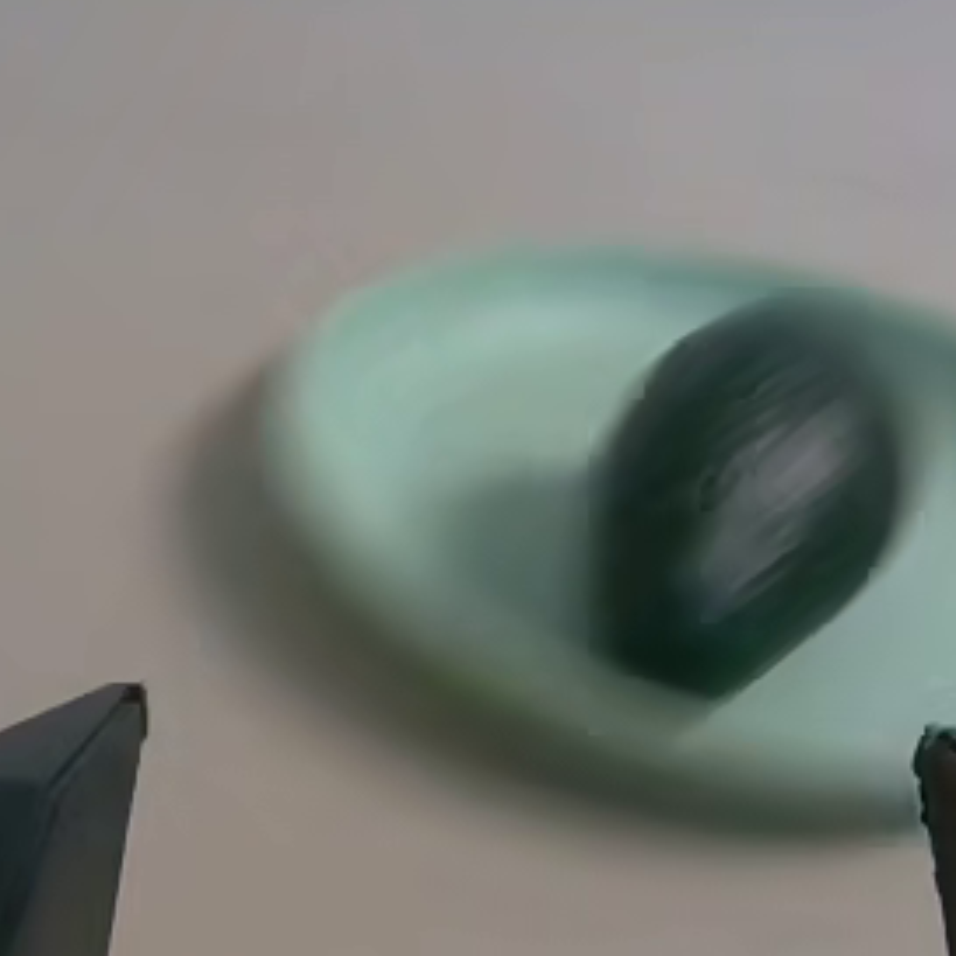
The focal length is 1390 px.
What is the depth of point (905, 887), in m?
0.223
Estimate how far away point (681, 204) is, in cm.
39.7
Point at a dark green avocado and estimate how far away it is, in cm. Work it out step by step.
Pixel: (751, 470)
Edges: (640, 674), (845, 331)
Size in pixels = √((845 - 640)² + (674 - 331)²) = 400 px
Real size ≈ 7.1 cm
Distance = focal length · real size / size in pixels = 1390 · 7.1 / 400 = 24.7 cm
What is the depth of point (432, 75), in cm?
45.2
